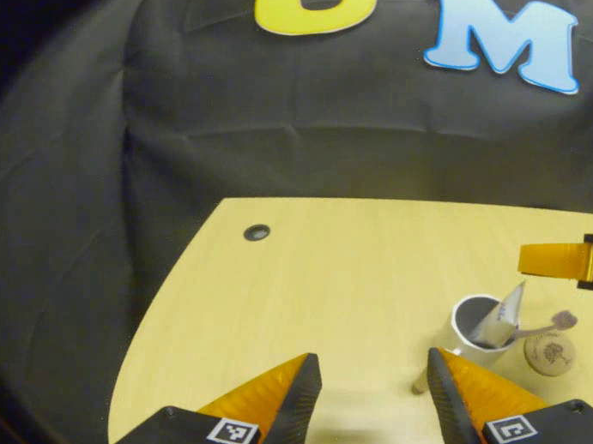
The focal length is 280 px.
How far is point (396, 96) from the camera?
1.836 feet

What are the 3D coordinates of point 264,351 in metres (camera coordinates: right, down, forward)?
(-0.054, 0.202, 0.342)

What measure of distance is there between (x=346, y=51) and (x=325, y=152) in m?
0.30

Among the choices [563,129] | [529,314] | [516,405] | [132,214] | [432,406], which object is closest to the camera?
[516,405]

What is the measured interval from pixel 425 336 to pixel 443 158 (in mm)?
511

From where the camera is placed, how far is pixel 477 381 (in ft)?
0.26

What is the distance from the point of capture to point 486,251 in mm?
457

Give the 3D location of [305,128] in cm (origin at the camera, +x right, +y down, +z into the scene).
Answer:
(1.3, -27.3, 66.4)

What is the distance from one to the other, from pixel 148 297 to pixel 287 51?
3.665 ft

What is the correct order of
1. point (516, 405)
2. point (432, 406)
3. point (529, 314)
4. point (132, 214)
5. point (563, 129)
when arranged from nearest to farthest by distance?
point (516, 405) < point (432, 406) < point (529, 314) < point (563, 129) < point (132, 214)

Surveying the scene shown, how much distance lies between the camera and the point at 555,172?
1.643 feet

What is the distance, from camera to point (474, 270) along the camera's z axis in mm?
420

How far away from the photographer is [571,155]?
0.45 metres

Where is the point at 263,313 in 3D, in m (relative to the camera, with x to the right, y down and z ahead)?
(-0.057, 0.160, 0.406)

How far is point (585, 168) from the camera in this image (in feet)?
1.46

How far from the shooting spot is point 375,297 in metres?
0.41

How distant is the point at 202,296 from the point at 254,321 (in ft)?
0.40

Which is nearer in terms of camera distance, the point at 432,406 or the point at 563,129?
the point at 432,406

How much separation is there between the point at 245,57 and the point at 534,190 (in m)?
0.92

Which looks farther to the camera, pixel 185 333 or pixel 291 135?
pixel 291 135

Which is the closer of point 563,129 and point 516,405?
point 516,405

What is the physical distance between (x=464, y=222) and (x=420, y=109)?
337mm

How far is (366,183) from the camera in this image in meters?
0.70
